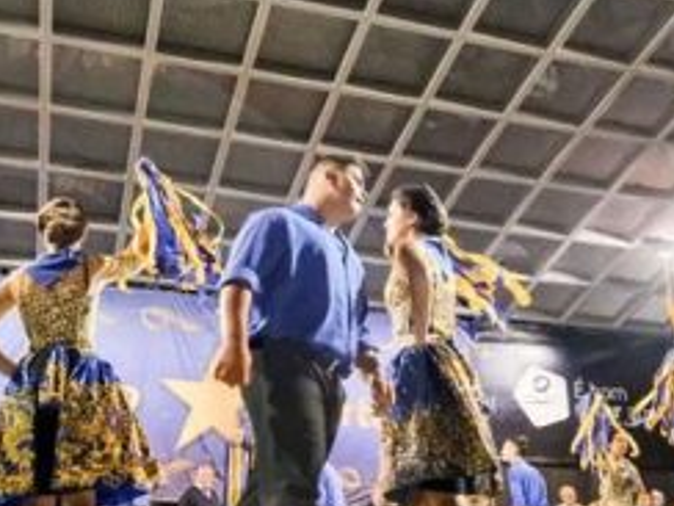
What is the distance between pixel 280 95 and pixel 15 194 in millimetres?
4588

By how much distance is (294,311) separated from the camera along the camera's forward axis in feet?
9.42

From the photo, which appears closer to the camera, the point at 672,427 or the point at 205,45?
the point at 672,427

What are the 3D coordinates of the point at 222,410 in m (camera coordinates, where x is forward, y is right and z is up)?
(11.89, -1.75, -2.37)

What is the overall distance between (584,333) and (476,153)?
19.4 feet

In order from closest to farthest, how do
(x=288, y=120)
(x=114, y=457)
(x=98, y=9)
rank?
(x=114, y=457) < (x=98, y=9) < (x=288, y=120)

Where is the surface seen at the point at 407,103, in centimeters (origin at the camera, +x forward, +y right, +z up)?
(1072, 87, 191)

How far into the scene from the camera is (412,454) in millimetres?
3362

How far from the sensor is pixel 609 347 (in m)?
16.0

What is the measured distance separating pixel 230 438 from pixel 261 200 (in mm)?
3590

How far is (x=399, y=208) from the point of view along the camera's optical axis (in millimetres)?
3696

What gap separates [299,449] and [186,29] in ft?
25.8

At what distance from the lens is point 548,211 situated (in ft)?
43.2

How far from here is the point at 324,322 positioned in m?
2.88

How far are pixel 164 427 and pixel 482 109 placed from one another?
6271 mm

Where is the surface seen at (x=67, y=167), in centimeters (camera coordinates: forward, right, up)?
(1145, -391, 122)

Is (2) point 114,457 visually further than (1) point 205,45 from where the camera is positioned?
No

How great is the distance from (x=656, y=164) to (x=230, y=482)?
751cm

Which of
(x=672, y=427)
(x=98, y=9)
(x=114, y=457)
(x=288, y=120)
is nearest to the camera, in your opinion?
(x=114, y=457)

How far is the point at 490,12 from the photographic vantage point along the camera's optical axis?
31.5ft

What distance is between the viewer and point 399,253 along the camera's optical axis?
360 cm

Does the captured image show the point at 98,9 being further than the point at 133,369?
No

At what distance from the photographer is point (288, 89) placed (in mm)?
10486
